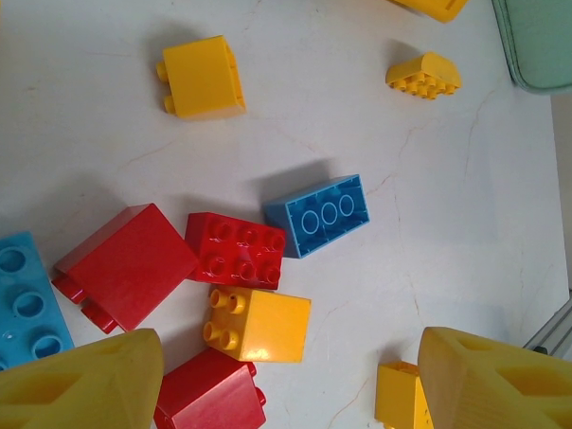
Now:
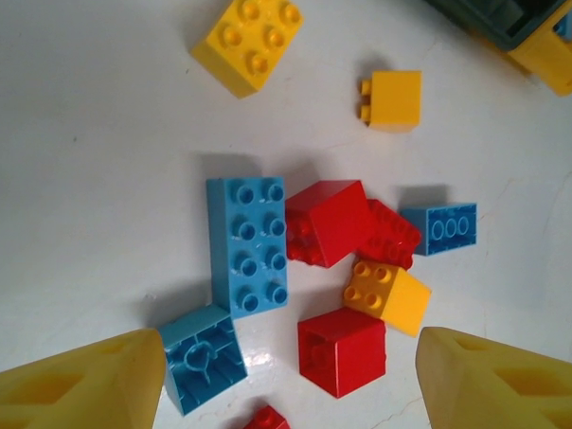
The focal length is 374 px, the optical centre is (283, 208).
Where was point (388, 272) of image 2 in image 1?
[240, 299]
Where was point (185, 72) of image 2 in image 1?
out of view
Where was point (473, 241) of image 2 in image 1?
[366, 219]
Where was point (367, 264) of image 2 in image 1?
[222, 291]
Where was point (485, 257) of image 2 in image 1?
[398, 223]
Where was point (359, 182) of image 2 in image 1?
[152, 205]
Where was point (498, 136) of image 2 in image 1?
[384, 84]
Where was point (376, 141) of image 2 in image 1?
[205, 134]
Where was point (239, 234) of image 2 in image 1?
out of view
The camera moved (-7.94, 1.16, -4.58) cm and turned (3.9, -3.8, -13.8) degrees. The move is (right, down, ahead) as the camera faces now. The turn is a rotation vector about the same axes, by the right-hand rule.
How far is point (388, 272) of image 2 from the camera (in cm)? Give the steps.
In image 1: (240, 299)
Lens distortion: small
Without the rotation = (240, 299) rotated by (-3.9, 3.8, 13.8) degrees = (240, 315)
Disparity in x = 240 − 388 = -148 px
Pixels from centre = 240 − 283 = -43 px
Depth = (focal length × move right − pixels from centre × move ahead) ÷ disparity = (374 × (-7.94) − (-43) × (-4.58)) ÷ (-148) = (-2969.56 − 196.94) ÷ (-148) = -3166.5 ÷ (-148) = 21.4 cm
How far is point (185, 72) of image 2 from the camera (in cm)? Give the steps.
In image 1: out of view, so can't triangulate
Depth ≈ 16.8 cm
